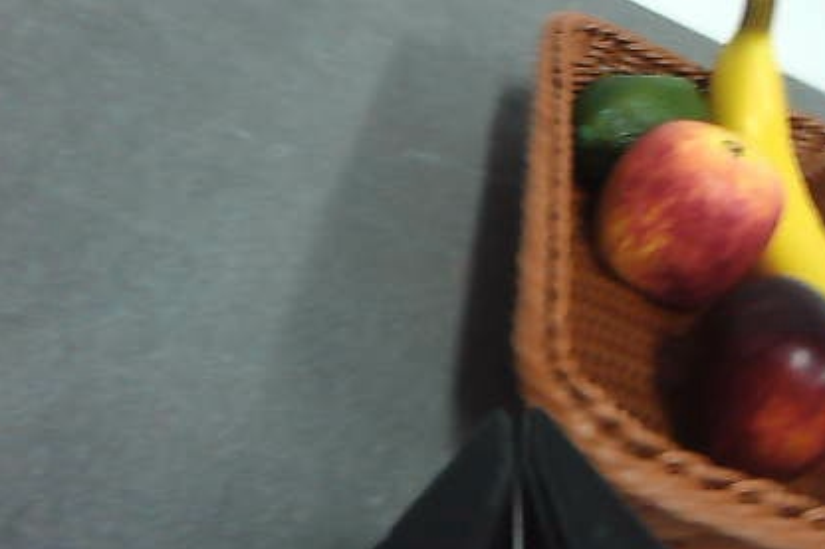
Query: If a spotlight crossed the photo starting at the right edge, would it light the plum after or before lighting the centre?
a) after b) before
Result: b) before
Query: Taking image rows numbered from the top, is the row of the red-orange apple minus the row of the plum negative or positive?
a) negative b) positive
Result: a) negative
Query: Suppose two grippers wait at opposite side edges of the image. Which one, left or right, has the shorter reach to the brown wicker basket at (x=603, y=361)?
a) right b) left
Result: a) right
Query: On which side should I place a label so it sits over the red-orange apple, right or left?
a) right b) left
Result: a) right
